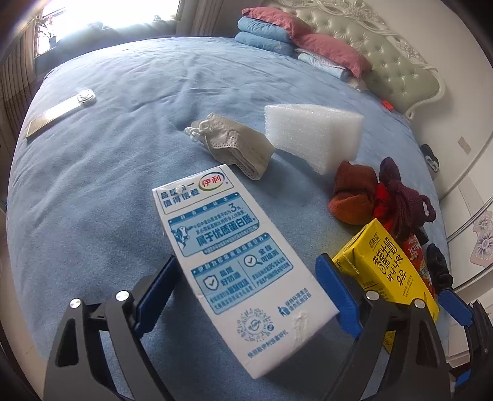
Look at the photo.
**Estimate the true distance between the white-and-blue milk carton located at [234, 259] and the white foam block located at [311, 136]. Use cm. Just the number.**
13.0

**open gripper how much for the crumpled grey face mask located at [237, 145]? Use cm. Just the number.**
4.2

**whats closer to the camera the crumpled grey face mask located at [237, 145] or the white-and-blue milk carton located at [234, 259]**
white-and-blue milk carton

